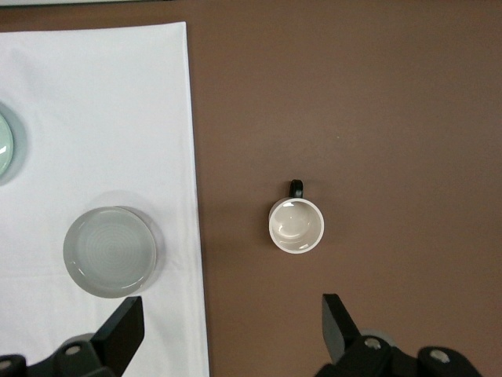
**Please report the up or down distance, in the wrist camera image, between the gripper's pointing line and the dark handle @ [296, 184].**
Moving 0.022 m up aligns it.

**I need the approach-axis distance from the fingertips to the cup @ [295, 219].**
About 0.428 m.

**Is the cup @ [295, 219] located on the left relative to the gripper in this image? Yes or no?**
No

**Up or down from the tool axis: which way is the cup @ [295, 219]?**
Move down.

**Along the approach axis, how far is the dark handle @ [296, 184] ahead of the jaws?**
About 0.407 m, forward only.

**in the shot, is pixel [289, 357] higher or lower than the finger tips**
In the shot, pixel [289, 357] appears lower than the finger tips.

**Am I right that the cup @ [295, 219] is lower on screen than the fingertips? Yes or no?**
No.

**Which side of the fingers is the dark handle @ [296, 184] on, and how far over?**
Maybe 0.096 m right.

